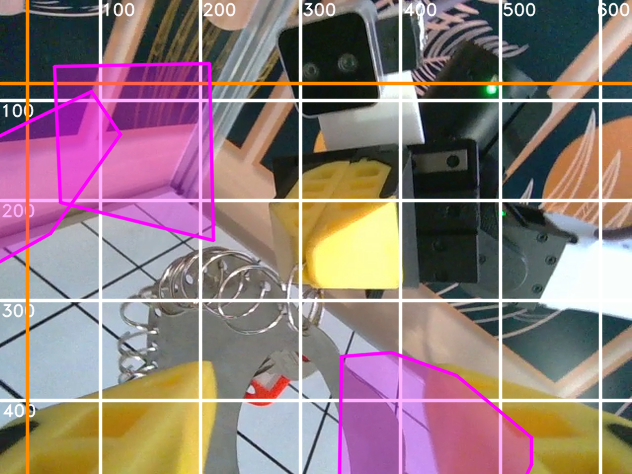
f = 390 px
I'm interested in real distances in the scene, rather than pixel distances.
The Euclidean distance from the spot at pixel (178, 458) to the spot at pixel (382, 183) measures 10.8 cm.
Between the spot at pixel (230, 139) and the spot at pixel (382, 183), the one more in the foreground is the spot at pixel (382, 183).
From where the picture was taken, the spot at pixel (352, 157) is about 18.7 cm away.
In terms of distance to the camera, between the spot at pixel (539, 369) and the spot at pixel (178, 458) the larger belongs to the spot at pixel (539, 369).
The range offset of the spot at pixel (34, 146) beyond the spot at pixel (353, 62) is 23.1 cm.
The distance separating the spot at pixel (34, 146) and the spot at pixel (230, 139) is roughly 34.9 cm.
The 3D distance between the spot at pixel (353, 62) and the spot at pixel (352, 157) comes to 4.2 cm.
